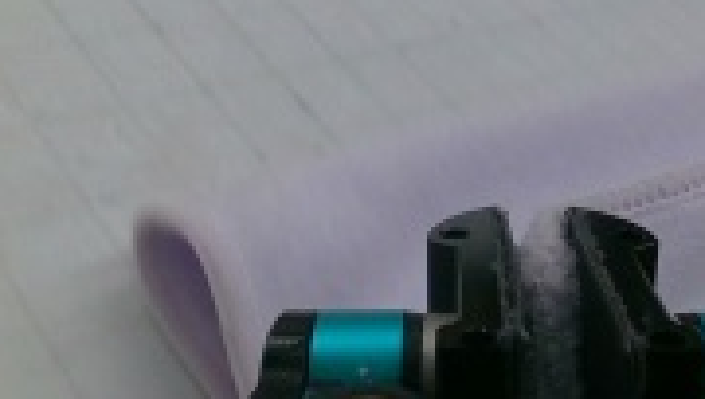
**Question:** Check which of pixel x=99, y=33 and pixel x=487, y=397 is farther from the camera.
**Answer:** Pixel x=99, y=33

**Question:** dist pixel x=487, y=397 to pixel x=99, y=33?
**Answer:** 161 mm

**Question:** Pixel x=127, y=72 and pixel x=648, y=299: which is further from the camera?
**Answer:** Pixel x=127, y=72

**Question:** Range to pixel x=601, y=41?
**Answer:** 276 mm

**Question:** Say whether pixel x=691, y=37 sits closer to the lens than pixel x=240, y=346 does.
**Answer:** No

